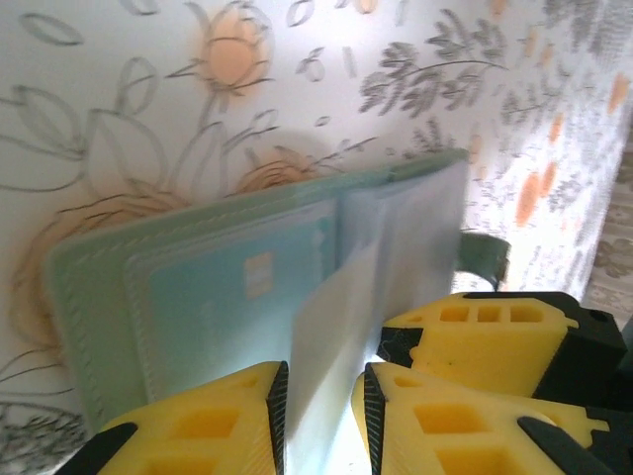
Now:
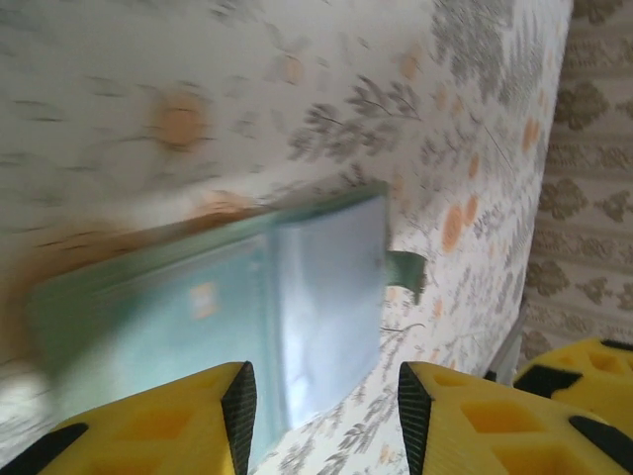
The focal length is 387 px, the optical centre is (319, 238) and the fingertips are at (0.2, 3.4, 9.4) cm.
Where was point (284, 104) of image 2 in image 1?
[357, 40]
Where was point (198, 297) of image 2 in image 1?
[253, 271]
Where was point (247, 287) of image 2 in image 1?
[309, 263]
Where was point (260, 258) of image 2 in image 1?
[325, 230]
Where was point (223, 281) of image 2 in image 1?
[281, 254]
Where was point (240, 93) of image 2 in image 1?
[306, 23]
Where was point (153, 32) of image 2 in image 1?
out of view
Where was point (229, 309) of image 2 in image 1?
[287, 287]
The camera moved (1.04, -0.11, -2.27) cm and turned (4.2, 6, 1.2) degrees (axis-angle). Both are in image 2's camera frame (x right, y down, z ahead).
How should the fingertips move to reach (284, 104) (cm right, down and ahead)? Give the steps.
In image 1: (357, 40)
Lens distortion: small
Corrected for the turn = (357, 40) rotated by (-4.2, -6, -1.2) degrees = (312, 75)
Disparity in y = 75 - 104 = -29 px
Pixels from centre = 75 - 238 = -163 px
Depth = (focal length × move down - pixels from centre × move ahead) / disparity = (387 × (-0.11) - (-163) × (-2.27)) / (-29) = (-42.57 - 370.01) / (-29) = -412.58 / (-29) = 14.2 cm
Right of the camera = (x - centre x) × depth / focal length = (284 - 319) × 14.2 / 387 = -1.3 cm
Down from the camera = (y - centre y) × depth / focal length = (104 - 238) × 14.2 / 387 = -4.9 cm
From the fingertips = (right, down, depth) - fingertips = (-1.3, -4.9, 14.2) - (0.2, 3.4, 9.4) = (-1.5, -8.3, 4.8) cm
Between the fingers? no
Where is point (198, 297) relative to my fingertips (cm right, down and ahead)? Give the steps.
In image 1: (253, 271)
Lens distortion: small
Corrected for the turn = (253, 271) rotated by (-4.2, -6, -1.2) degrees = (211, 303)
Disparity in x = 211 - 198 = 13 px
Pixels from centre = 211 - 319 = -108 px
Depth = (focal length × move right - pixels from centre × move ahead) / disparity = (387 × 1.04 - (-108) × (-2.27)) / 13 = (402.48 - 245.16) / 13 = 157.32 / 13 = 12.1 cm
Right of the camera = (x - centre x) × depth / focal length = (198 - 319) × 12.1 / 387 = -3.8 cm
Down from the camera = (y - centre y) × depth / focal length = (297 - 238) × 12.1 / 387 = 1.8 cm
From the fingertips = (right, down, depth) - fingertips = (-3.8, 1.8, 12.1) - (0.2, 3.4, 9.4) = (-4.0, -1.6, 2.7) cm
Between the fingers? no
